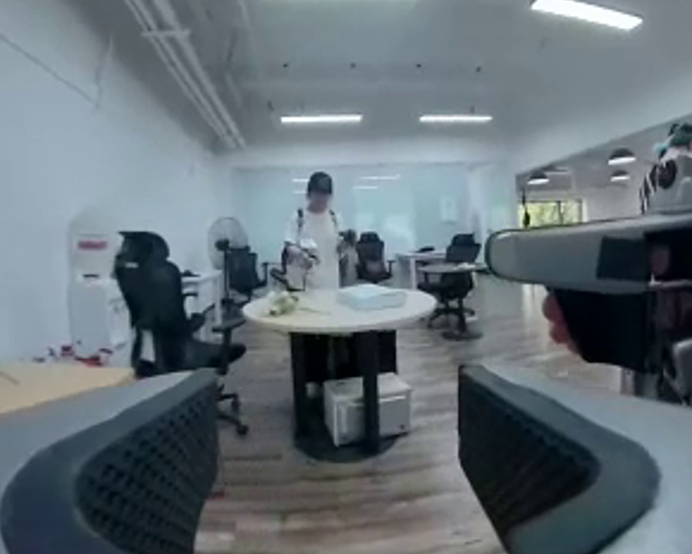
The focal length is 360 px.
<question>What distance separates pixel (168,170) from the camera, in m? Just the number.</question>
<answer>3.514</answer>
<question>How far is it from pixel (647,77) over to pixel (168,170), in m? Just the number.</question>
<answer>5.993</answer>
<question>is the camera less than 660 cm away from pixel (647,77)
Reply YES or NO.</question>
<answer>YES</answer>
